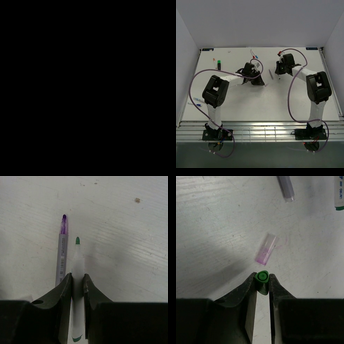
**Question:** Work out how far the small green plastic pen cap at (261, 276) is from the camera's viewpoint.
**Answer:** 0.124 m

